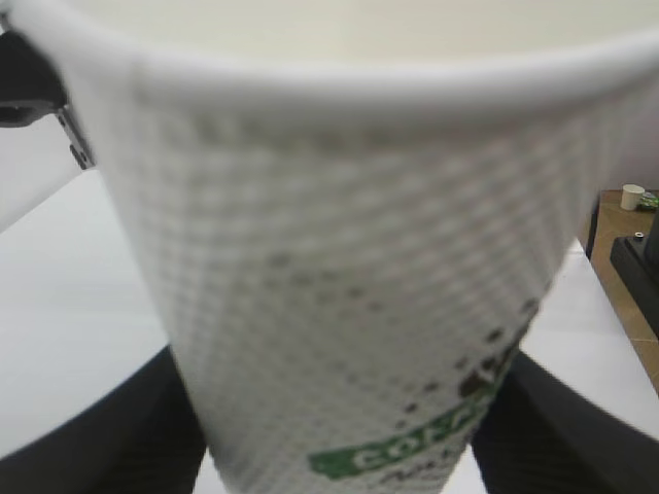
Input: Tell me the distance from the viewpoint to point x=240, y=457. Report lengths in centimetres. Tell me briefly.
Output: Point x=240, y=457 lies at roughly 8 centimetres from the camera.
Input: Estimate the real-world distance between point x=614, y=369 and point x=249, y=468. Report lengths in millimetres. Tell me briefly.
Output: As the crow flies, point x=614, y=369 to point x=249, y=468 is 346 millimetres.
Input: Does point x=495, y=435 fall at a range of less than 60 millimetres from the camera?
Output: No
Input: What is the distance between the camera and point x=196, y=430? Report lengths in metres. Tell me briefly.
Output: Point x=196, y=430 has a depth from the camera of 0.10 metres.
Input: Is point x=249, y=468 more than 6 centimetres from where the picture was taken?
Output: Yes
